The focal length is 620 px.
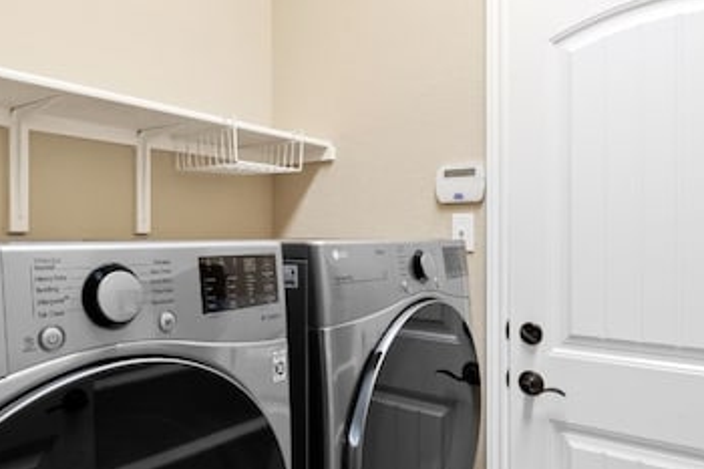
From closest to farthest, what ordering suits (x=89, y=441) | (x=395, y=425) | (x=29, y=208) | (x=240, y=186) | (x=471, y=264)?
(x=89, y=441) → (x=395, y=425) → (x=29, y=208) → (x=471, y=264) → (x=240, y=186)

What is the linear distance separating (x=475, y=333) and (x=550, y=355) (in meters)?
0.22

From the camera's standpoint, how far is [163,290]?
2.70 feet

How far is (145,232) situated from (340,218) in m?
0.66

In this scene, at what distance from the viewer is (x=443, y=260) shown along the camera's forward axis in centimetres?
153

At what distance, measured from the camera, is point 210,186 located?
208 cm

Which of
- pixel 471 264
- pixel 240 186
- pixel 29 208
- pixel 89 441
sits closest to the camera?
pixel 89 441

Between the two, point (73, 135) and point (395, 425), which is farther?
point (73, 135)

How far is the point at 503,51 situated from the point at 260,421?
4.39 feet

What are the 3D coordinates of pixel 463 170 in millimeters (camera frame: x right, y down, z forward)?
(326, -187, 1882)

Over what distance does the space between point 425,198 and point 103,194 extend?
0.96 meters

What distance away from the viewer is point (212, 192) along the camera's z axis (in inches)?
82.3

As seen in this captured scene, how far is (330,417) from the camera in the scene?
1.10 m

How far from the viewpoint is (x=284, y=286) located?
3.69 feet

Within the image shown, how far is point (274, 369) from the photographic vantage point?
0.97 meters

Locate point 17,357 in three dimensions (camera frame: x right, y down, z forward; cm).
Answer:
(-37, 14, 66)

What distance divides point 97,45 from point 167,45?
26 cm

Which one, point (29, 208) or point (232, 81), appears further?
point (232, 81)

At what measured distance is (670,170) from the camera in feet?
5.19

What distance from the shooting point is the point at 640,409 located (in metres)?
1.60

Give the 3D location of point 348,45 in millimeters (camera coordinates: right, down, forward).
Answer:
(-16, -639, 2155)

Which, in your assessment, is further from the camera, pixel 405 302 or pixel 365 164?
pixel 365 164

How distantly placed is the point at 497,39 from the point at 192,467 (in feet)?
4.85
